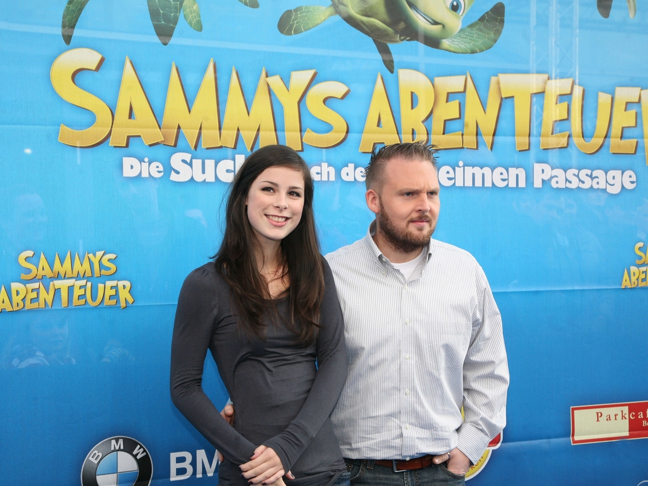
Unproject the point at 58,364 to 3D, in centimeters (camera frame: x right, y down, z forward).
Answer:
(-89, 41, 193)

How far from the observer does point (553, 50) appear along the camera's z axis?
2.33 m

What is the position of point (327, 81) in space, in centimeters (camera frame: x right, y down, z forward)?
(1, -60, 213)

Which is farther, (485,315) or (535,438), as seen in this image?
(535,438)

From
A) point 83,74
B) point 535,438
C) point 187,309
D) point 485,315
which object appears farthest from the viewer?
point 535,438

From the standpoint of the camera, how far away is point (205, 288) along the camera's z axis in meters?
1.28

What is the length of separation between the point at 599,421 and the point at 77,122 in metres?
2.32

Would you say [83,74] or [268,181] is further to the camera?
[83,74]

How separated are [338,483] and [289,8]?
1606 millimetres

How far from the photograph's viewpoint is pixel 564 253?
7.74ft

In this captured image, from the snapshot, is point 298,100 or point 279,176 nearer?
point 279,176

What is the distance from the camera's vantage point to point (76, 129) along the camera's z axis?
192cm

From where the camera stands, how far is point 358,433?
1493mm

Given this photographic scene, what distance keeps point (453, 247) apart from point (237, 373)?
0.73 metres

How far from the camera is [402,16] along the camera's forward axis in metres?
2.18

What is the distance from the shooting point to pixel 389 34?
7.13 feet

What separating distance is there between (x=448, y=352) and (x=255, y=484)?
61 centimetres

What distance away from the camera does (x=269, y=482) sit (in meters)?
1.22

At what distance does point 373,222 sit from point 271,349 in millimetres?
517

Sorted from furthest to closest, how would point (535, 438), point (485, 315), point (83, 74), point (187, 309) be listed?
point (535, 438) → point (83, 74) → point (485, 315) → point (187, 309)

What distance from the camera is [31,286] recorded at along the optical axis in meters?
1.90

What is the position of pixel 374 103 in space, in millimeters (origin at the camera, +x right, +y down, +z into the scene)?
(192, -531, 2169)

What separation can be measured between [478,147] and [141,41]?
1.31 meters
